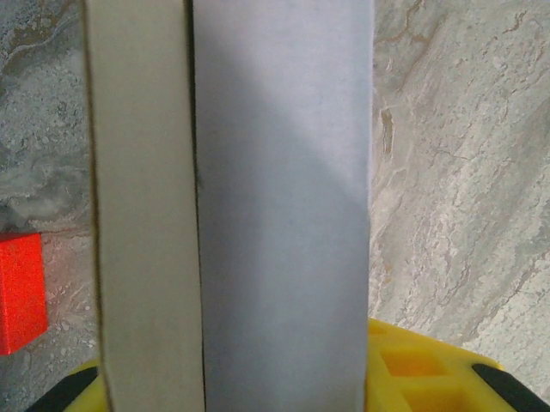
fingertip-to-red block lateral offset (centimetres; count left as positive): 14
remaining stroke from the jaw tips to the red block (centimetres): 7
